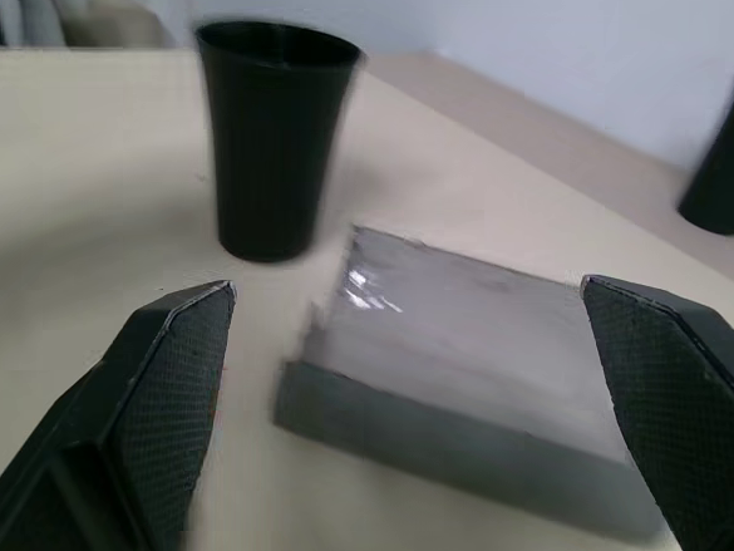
Looking at this photo, would you say pixel x=301, y=244 is nearer to the camera than pixel x=621, y=402? (yes/no) no
Which one is closer to the lens, pixel x=336, y=416 or pixel x=655, y=352, in this image? pixel x=655, y=352
How far away from the viewer does pixel x=698, y=358 sit? 2.7 inches
Now find how far pixel x=698, y=358 is from pixel x=655, y=352. 0.4 inches
Give me the depth of pixel x=671, y=384. 2.9 inches
